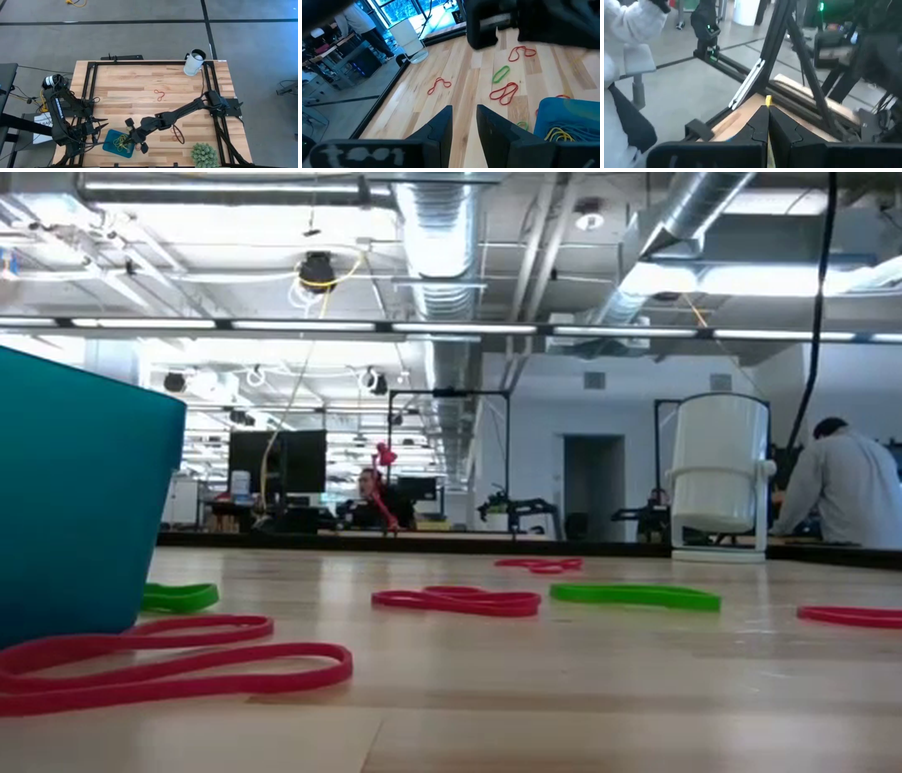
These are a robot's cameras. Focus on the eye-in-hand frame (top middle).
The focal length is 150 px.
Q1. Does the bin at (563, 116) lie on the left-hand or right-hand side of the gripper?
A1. right

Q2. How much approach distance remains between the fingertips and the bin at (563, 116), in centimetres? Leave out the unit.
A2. 13.7

